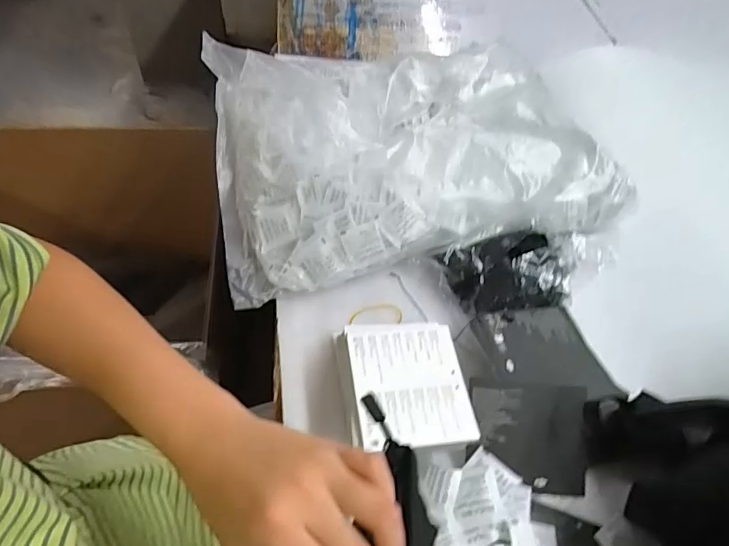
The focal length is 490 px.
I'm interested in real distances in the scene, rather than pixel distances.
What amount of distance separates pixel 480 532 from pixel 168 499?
25.2 centimetres

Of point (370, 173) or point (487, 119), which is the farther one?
point (487, 119)

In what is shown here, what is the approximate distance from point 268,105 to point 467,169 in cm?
23.9

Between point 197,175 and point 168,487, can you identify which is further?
point 197,175

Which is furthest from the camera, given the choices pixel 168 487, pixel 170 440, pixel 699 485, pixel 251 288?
pixel 251 288

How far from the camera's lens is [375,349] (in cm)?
41.9

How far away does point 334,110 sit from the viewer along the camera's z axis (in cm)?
55.0

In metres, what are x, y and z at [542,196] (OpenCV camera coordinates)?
(0.195, -0.084, 0.551)

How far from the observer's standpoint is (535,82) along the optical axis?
2.218 ft

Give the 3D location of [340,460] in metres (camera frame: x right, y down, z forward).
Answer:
(-0.012, 0.092, 0.242)

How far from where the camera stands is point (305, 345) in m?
0.472

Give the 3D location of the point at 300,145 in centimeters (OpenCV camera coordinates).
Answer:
(-6.9, -13.6, 52.1)

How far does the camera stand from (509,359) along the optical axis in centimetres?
44.8

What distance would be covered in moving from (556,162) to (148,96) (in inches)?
69.93

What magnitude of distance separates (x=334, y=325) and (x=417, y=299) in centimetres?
9.1

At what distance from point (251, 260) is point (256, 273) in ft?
0.050

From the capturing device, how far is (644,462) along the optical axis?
409 mm

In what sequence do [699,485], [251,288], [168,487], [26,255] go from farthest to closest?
[251,288] > [168,487] > [699,485] > [26,255]

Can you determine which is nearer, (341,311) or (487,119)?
(341,311)

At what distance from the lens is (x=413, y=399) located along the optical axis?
1.301ft

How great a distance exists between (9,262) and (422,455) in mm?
337

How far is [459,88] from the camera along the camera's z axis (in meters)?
0.672

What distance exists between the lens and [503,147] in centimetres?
56.4
